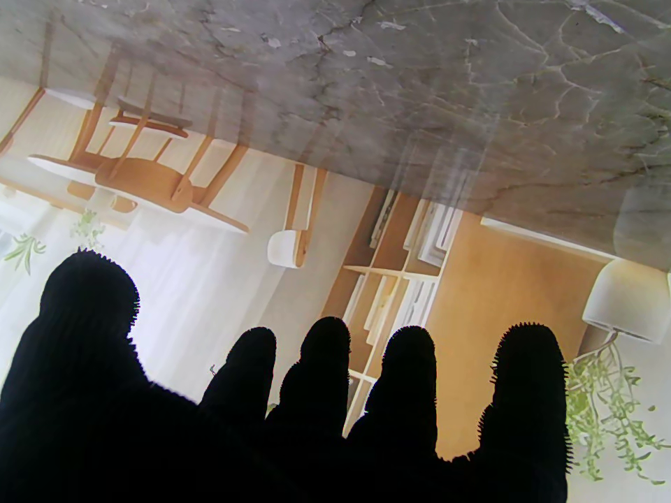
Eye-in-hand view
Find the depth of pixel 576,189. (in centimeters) 30.0cm.
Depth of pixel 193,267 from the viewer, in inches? 18.5in.
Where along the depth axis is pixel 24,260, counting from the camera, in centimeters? 50.5cm.
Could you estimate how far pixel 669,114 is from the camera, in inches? 7.2in.
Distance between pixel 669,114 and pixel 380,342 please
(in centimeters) 31.0cm.
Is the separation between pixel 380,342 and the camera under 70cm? Yes.
